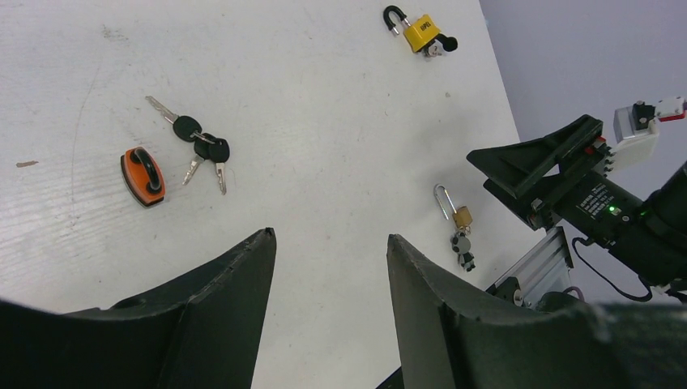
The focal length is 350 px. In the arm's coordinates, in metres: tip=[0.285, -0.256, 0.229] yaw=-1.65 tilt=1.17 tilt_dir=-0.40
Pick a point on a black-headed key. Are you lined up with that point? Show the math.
Black-headed key: pixel (187, 127)
Spot straight below the gripper: (199, 249)
Offset right in the image ≈ -0.021 m
Offset up in the image ≈ 0.112 m
Image right, in the arm's axes = (cos(yaw), sin(yaw)) = (cos(-1.65), sin(-1.65)) = (-0.079, -0.997)
Image up, in the arm's axes = (-sin(yaw), cos(yaw)) = (0.997, -0.079)
Move = offset right × image right + offset up × image up = -0.021 × (-0.079, -0.997) + 0.112 × (0.997, -0.079) = (0.113, 0.012) m
Goal = tip + move = (0.285, -0.256) + (0.113, 0.012) = (0.398, -0.244) m
Distance to move = √(0.113² + 0.012²) = 0.114 m
Lined up (within 0.02 m)? 0.114 ≥ 0.02, so no
